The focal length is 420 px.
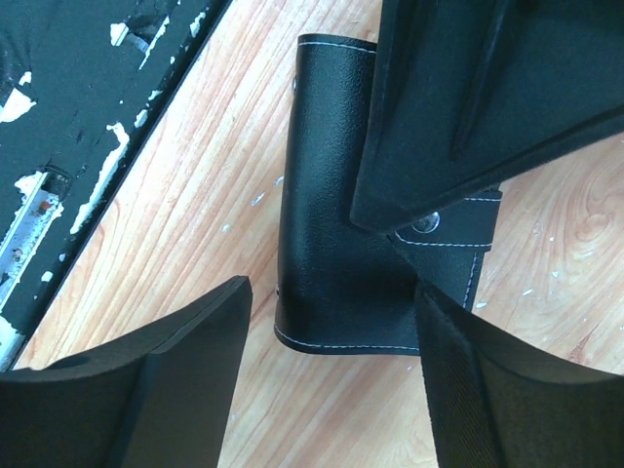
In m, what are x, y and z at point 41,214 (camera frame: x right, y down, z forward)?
(-0.099, -0.007, 0.161)

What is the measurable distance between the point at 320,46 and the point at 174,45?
0.178 ft

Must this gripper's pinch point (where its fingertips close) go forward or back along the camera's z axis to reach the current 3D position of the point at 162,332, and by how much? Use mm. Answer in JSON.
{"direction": "back", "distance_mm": 54}

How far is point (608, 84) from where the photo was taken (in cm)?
7.7

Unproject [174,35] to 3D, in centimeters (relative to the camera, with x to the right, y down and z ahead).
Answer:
(-4.7, -6.8, 14.7)

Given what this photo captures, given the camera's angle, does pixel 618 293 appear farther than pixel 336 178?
Yes

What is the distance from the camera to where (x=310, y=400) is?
0.18m

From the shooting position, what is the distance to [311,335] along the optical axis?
146 millimetres

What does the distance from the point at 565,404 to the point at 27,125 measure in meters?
0.18

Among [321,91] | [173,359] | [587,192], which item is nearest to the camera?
[173,359]

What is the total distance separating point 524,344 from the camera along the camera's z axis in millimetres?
82

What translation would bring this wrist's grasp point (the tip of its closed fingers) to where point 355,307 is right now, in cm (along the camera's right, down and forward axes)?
(0.9, 0.7, -0.5)

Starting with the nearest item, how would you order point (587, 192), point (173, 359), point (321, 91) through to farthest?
point (173, 359) < point (321, 91) < point (587, 192)

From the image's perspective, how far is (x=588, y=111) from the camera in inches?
3.18

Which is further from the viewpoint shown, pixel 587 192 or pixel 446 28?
pixel 587 192

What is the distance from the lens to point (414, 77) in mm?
100

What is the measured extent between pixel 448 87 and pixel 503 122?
0.01 metres

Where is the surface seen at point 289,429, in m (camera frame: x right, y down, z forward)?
(-0.010, 0.086, 0.186)

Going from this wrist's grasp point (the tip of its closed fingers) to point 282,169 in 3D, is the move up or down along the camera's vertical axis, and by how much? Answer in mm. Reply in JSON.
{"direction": "up", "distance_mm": 43}

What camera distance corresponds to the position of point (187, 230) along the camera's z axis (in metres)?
0.16

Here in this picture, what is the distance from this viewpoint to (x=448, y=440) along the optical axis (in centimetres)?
9.6

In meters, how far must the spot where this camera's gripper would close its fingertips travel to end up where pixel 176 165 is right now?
0.07

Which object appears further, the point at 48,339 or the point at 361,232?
the point at 48,339

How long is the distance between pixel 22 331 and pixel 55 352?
0.01 m

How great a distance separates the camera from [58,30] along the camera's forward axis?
14.6 cm

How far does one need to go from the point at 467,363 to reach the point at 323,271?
0.07 meters

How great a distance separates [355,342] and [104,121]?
11.8 cm
